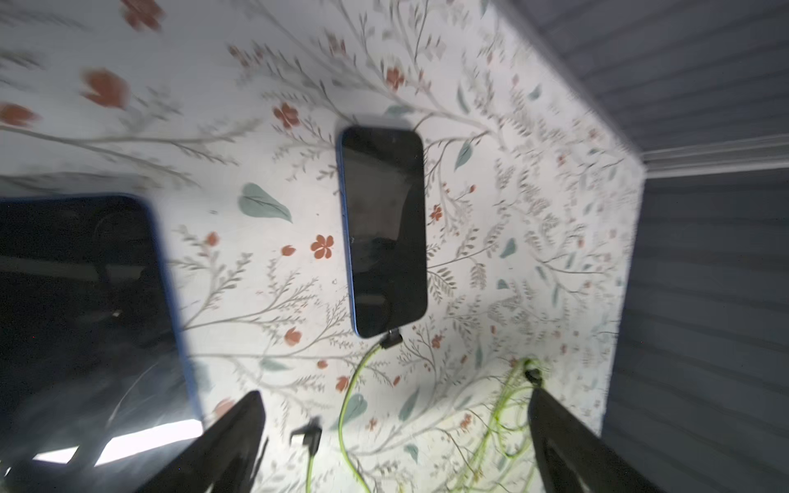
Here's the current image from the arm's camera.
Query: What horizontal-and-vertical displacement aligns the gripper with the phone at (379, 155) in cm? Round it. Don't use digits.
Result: One centimetre to the left, then five centimetres up.
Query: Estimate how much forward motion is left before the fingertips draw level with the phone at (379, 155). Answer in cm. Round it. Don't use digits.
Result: Fourteen centimetres.
